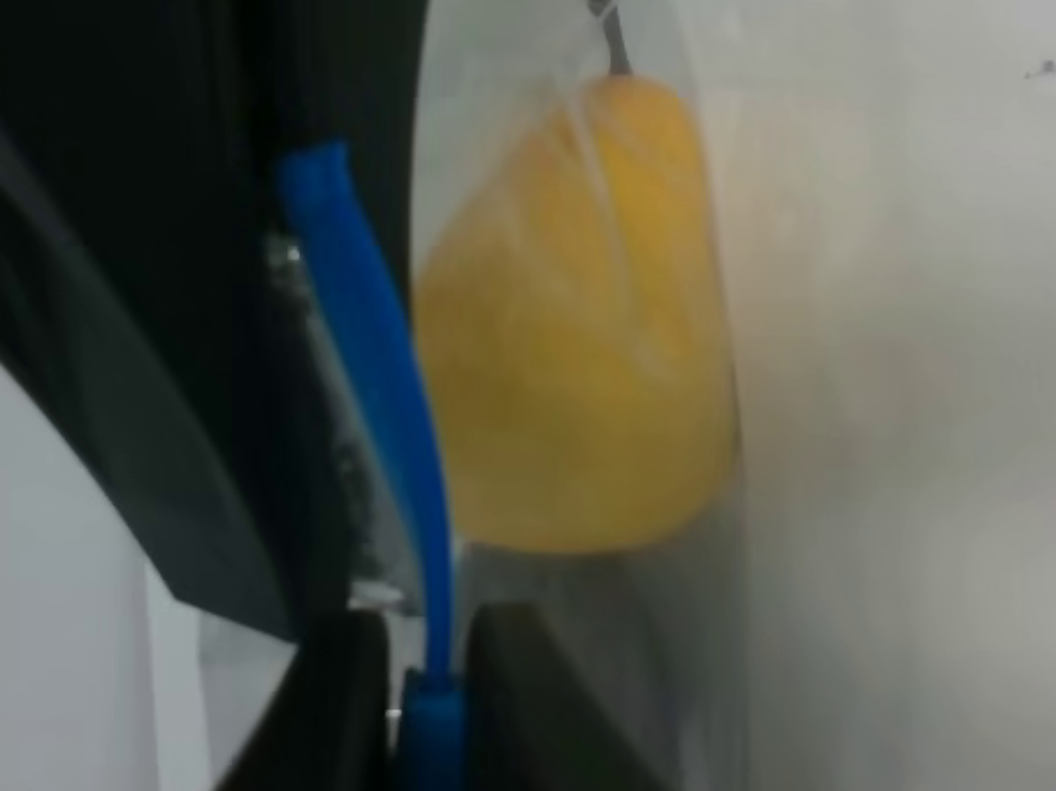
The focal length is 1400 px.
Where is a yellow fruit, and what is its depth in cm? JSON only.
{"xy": [574, 356], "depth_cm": 22.7}
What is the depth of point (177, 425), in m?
0.11
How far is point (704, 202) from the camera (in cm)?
25.7
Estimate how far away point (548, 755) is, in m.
0.09
